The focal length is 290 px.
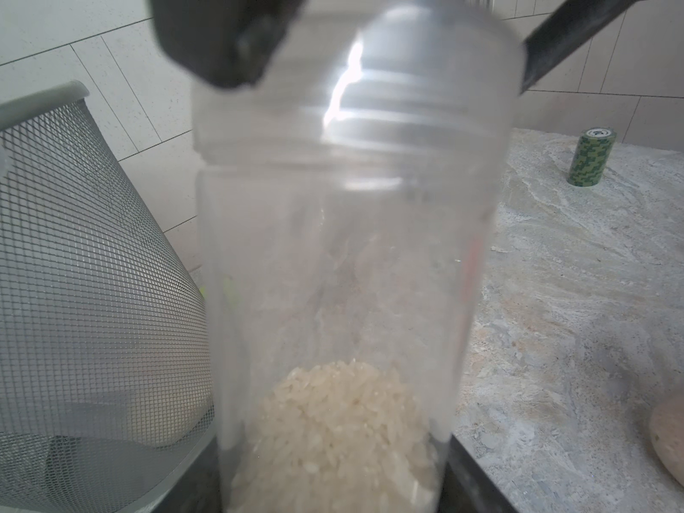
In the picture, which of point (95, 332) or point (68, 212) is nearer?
point (68, 212)

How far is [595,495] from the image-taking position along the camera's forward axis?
0.198 m

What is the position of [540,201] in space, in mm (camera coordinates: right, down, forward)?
(292, -76, 435)

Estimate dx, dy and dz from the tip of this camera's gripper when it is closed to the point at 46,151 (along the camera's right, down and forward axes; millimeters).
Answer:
(-157, -108, 60)

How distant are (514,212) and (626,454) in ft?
0.976

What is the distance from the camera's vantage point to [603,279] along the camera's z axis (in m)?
0.320

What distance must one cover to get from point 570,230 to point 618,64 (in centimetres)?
37.3

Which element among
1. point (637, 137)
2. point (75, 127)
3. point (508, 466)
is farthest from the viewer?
point (637, 137)

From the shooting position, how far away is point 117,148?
42.9cm

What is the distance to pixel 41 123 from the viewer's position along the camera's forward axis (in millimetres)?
154

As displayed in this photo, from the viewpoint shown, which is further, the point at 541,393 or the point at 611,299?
the point at 611,299

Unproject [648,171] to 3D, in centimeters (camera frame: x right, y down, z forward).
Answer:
(44.1, -11.4, 43.0)

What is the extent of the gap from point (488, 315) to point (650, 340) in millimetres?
131

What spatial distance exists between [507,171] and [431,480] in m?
0.549

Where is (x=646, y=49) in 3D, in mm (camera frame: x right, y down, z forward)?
(497, -316, 498)

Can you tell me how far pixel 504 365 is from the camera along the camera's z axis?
0.275 m

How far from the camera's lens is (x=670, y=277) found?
30.5 cm

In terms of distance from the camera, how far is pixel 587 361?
0.861 feet

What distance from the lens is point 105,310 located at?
0.187 metres

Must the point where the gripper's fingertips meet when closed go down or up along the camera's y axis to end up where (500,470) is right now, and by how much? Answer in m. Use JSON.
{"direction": "down", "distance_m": 0.100}

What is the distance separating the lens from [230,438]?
7.1 cm

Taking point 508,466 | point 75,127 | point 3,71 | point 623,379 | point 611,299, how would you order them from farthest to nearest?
point 3,71 → point 611,299 → point 623,379 → point 508,466 → point 75,127

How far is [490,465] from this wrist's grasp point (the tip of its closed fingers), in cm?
20.0

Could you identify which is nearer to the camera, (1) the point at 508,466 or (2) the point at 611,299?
(1) the point at 508,466

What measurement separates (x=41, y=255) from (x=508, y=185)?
0.556m

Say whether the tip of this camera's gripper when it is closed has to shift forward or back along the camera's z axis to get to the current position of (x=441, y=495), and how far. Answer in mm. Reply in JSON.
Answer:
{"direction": "back", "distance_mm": 27}

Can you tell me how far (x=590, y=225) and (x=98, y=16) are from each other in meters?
0.679
